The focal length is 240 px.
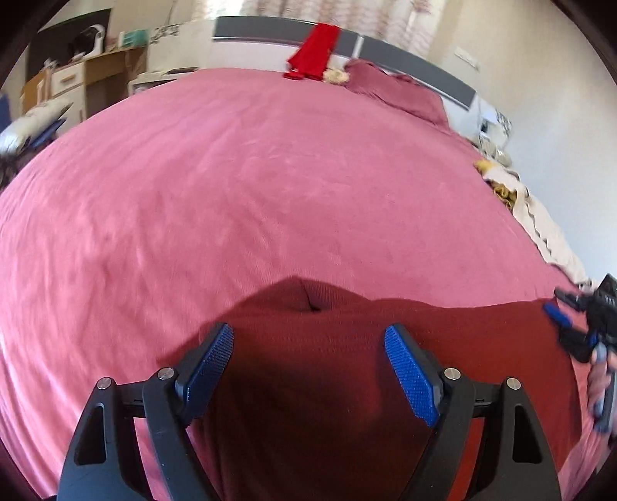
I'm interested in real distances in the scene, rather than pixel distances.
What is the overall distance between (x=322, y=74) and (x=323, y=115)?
3.304 ft

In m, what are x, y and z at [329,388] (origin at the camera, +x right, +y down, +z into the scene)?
(0.011, 0.063, 0.106)

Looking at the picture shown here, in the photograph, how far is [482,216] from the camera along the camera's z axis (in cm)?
34.6

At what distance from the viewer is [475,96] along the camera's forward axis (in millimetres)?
1143

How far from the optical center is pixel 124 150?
9.51 inches

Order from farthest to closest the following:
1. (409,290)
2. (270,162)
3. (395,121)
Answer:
(395,121) > (270,162) > (409,290)

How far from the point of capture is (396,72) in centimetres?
114.4

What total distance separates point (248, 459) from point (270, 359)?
0.178ft

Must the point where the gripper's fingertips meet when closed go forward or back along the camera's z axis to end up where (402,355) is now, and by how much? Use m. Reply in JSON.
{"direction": "back", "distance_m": 0.042}

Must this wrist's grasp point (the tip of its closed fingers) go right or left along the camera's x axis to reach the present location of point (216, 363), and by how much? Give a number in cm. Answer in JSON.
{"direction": "left", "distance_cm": 3.6}

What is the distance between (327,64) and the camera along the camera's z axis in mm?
1140

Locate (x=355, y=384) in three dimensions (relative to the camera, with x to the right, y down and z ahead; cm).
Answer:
(2.4, 6.2, 10.8)

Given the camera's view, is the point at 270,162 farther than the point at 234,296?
Yes

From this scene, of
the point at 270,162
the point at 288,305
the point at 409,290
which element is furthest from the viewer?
the point at 270,162

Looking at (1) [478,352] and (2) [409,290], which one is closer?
(1) [478,352]

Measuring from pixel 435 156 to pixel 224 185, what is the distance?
1.764ft

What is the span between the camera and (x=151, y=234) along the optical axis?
0.162 m

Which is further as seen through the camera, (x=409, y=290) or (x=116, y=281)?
(x=409, y=290)

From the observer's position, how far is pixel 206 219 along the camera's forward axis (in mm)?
185

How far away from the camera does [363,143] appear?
0.397 metres

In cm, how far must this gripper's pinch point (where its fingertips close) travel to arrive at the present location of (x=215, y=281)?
6.8

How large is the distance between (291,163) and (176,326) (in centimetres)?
23.0

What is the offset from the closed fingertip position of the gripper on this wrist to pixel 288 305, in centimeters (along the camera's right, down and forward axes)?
(-1.1, -1.0, 0.6)

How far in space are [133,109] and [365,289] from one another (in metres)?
0.673

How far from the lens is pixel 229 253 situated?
0.169 metres

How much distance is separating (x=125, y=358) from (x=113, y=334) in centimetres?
1.9

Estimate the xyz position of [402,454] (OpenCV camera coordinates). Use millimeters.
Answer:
(50, 102, 88)
